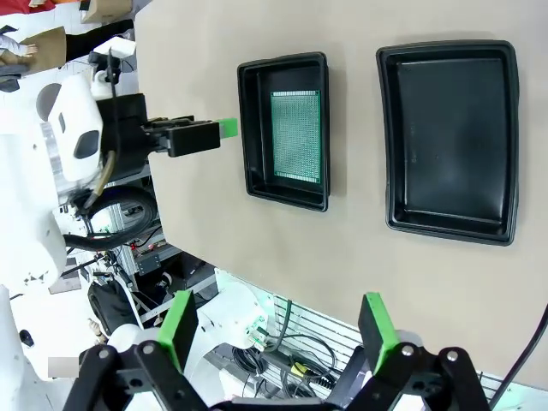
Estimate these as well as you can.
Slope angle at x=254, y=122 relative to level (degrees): 78
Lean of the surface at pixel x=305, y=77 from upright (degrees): 89
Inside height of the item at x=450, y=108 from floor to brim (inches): 1.2
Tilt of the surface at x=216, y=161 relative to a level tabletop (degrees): 0
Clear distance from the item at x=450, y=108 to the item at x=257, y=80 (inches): 2.4
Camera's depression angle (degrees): 44
